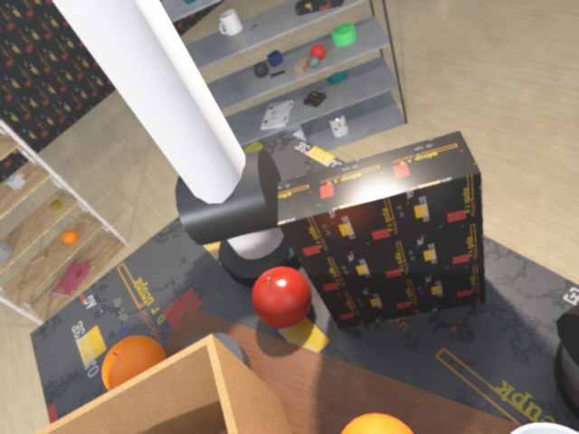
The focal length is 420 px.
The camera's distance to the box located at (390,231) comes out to 395 mm.
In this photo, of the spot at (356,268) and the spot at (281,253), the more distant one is the spot at (281,253).
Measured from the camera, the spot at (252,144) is 2234 mm away.
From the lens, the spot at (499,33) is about 2162 mm away.
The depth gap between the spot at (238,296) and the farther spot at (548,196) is 816 mm.
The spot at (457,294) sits 478 mm from the camera.
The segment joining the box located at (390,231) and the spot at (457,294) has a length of 148 mm.
